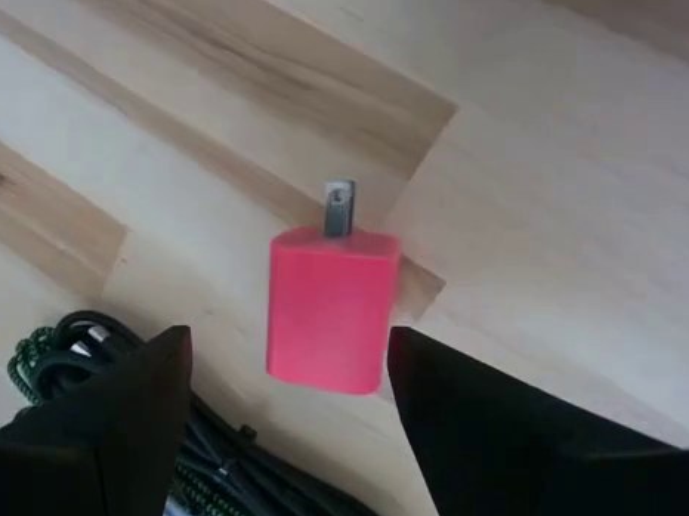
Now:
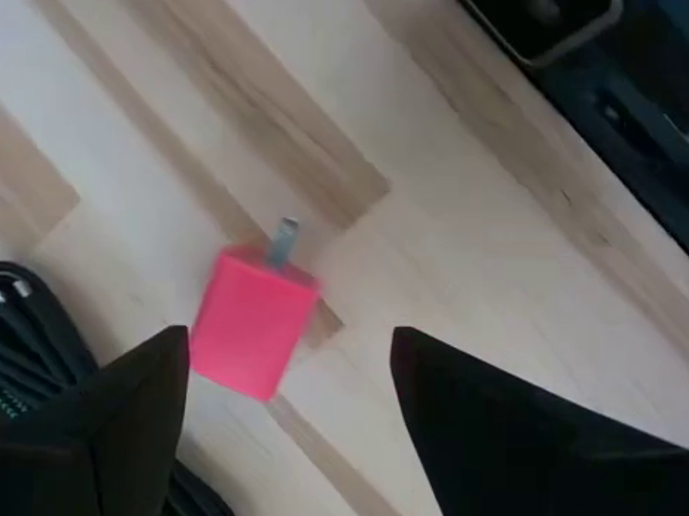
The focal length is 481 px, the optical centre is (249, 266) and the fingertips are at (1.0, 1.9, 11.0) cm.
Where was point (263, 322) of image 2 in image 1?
[338, 306]
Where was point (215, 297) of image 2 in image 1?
[277, 292]
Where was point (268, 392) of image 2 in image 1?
[369, 383]
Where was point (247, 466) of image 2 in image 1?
[377, 462]
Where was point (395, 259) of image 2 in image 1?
[485, 189]
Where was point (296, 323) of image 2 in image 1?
[379, 297]
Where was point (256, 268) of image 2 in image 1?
[314, 248]
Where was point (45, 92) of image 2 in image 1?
[63, 134]
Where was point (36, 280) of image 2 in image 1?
[109, 321]
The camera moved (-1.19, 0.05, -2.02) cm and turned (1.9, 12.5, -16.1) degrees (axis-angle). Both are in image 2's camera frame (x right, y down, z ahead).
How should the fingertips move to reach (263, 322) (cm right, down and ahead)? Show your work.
Match in image 1: (338, 306)
Lens distortion: small
With the camera's turn undone = (338, 306) rotated by (-1.9, -12.5, 16.1) degrees = (217, 330)
Shift in x = 217 - 263 = -46 px
Pixels from centre = 217 - 249 = -32 px
Depth = (focal length * move right - pixels from centre * move ahead) / shift = (481 * (-1.19) - (-32) * (-2.02)) / (-46) = (-572.39 - 64.64) / (-46) = -637.03 / (-46) = 13.8 cm
Right of the camera = (x - centre x) * depth / focal length = (263 - 249) * 13.8 / 481 = 0.4 cm
Down from the camera = (y - centre y) * depth / focal length = (322 - 266) * 13.8 / 481 = 1.6 cm
Offset = (right, down, depth) - fingertips = (0.4, 1.6, 13.8) - (1.0, 1.9, 11.0) = (-0.6, -0.3, 2.8) cm
Is that point where the fingertips would close? no
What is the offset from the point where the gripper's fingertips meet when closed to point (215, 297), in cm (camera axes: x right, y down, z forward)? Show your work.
Match in image 1: (277, 292)
Lens distortion: small
With the camera's turn undone = (277, 292) rotated by (-1.9, -12.5, 16.1) degrees = (162, 300)
Shift in x = 162 - 215 = -53 px
Pixels from centre = 162 - 249 = -87 px
Depth = (focal length * move right - pixels from centre * move ahead) / shift = (481 * (-1.19) - (-87) * (-2.02)) / (-53) = (-572.39 - 175.74) / (-53) = -748.13 / (-53) = 14.1 cm
Right of the camera = (x - centre x) * depth / focal length = (215 - 249) * 14.1 / 481 = -1.0 cm
Down from the camera = (y - centre y) * depth / focal length = (297 - 266) * 14.1 / 481 = 0.9 cm
Offset = (right, down, depth) - fingertips = (-1.0, 0.9, 14.1) - (1.0, 1.9, 11.0) = (-2.0, -1.0, 3.1) cm
Is that point where the fingertips would close? no
